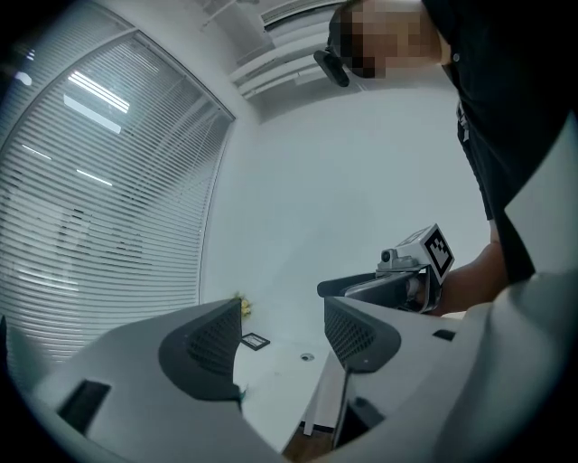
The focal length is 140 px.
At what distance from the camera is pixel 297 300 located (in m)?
0.714

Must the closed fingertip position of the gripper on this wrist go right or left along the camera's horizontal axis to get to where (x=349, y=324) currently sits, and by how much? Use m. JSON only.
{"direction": "right", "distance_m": 0.026}

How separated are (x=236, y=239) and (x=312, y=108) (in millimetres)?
1362

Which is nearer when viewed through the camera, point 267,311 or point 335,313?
point 335,313

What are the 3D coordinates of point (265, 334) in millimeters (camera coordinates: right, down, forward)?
(-150, 651, 744)

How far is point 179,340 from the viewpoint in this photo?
0.114 ft

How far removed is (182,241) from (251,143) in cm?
107.8

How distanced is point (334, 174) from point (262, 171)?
0.567m

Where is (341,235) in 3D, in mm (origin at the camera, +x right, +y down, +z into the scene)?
(283, 17, 695)

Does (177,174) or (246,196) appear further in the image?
(246,196)

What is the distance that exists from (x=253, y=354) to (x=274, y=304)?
30.6cm

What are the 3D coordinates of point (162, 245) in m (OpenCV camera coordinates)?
(-0.602, 0.063, 0.508)

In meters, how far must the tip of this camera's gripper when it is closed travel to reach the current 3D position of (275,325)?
0.811

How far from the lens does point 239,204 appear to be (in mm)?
988

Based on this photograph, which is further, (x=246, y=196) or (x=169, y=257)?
(x=246, y=196)

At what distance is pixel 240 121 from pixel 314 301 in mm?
1536

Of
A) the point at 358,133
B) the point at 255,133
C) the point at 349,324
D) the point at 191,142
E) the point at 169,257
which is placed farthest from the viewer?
the point at 255,133

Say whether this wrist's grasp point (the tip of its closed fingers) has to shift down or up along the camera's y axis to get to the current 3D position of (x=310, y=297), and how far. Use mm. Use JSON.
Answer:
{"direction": "down", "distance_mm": 297}

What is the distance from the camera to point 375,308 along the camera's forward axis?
0.061m

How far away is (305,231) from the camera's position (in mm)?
783

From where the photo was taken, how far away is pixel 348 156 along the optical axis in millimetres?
768

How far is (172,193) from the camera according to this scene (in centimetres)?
56.3

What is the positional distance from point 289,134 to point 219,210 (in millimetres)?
859

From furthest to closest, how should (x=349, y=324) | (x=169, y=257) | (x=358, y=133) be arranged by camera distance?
(x=358, y=133)
(x=169, y=257)
(x=349, y=324)

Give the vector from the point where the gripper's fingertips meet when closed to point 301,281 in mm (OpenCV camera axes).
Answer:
(62, 222, 620)

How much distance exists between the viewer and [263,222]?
2.986ft

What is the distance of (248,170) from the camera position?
109.0cm
